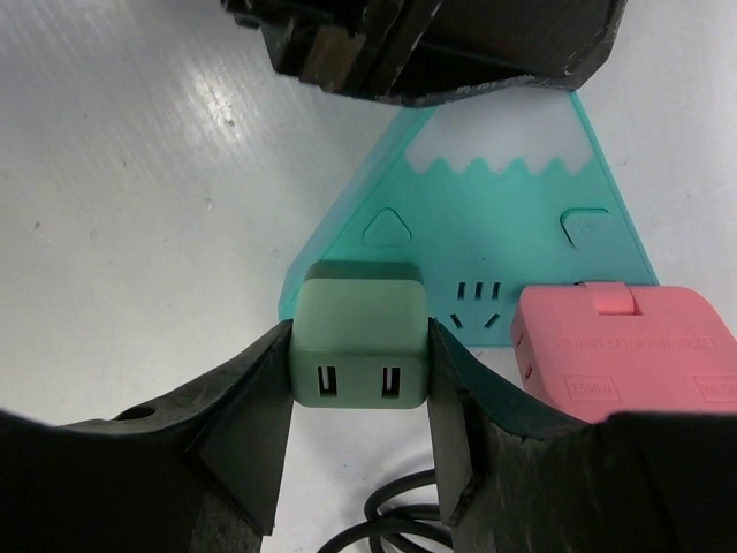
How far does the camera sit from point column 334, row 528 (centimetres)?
26.0 centimetres
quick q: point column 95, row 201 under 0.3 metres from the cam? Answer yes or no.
yes
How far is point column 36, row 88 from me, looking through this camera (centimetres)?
17.2 centimetres
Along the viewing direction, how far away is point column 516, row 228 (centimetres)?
15.2 centimetres
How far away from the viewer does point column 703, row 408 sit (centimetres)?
12.6 centimetres
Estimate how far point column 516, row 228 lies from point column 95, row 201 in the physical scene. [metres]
0.170 metres
